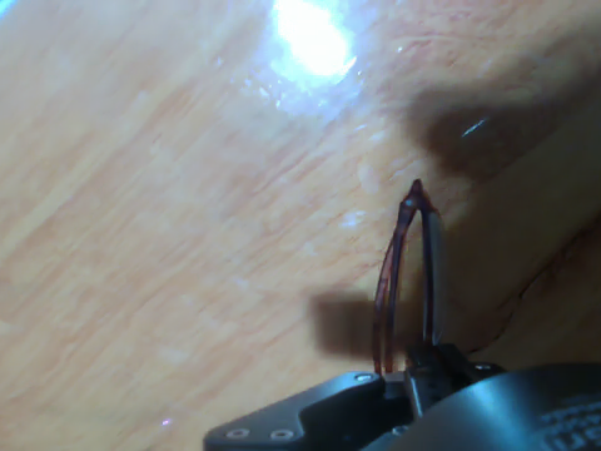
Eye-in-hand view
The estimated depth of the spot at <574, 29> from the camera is 8 inches.
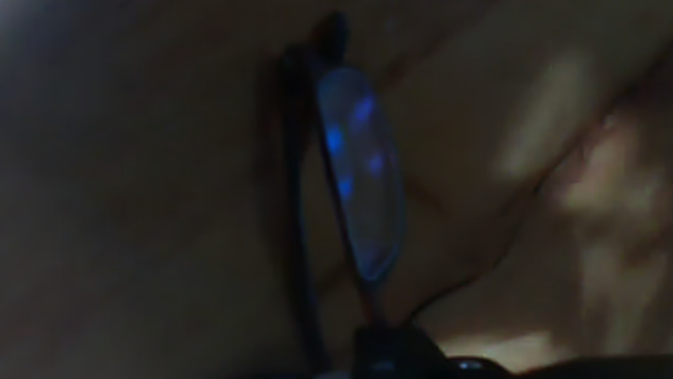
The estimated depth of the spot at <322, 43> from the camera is 9 inches.
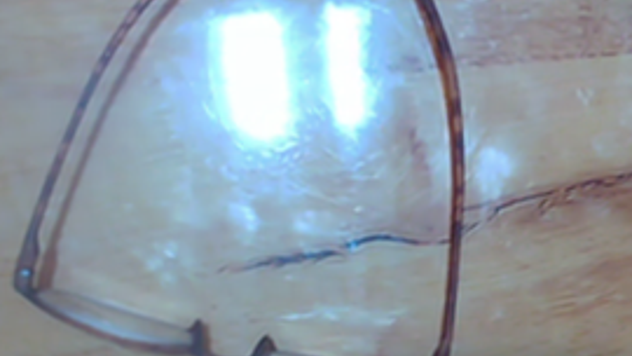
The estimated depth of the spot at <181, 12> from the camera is 14 inches.
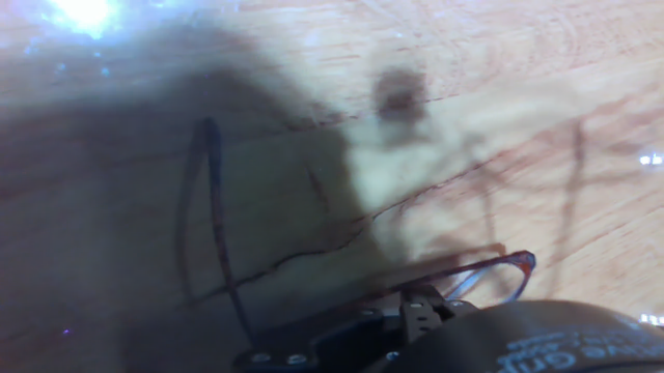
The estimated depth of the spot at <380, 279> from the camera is 9 inches.
